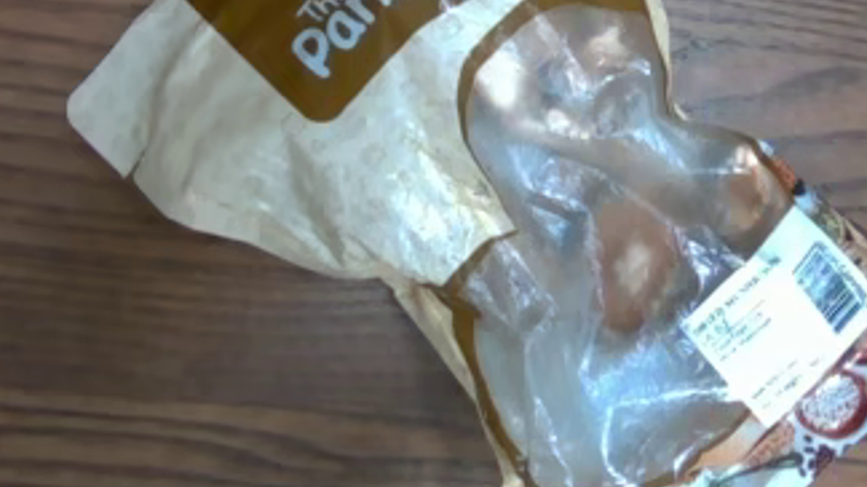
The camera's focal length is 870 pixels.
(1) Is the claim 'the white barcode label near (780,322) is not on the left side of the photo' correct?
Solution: yes
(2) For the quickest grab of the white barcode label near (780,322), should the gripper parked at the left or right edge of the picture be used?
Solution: right
